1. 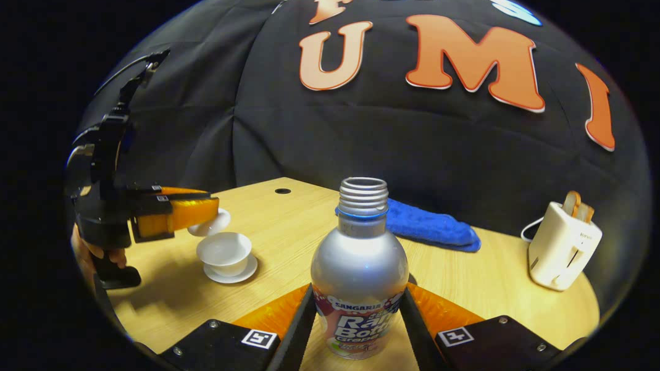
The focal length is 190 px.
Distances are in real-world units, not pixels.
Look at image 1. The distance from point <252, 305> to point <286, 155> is 0.543 m.
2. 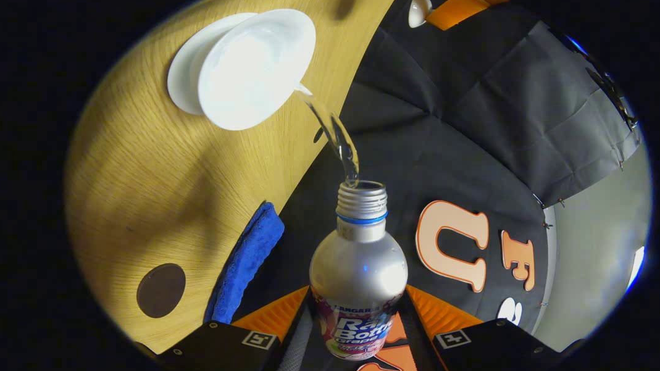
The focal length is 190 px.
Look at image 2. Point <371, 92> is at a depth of 0.635 m.
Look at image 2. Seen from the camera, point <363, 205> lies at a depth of 0.088 m.
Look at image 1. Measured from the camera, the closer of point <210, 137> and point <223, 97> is point <223, 97>.
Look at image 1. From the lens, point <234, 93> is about 0.550 m away.
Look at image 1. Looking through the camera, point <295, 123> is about 0.566 m away.
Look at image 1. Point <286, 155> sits 0.633 m from the camera.
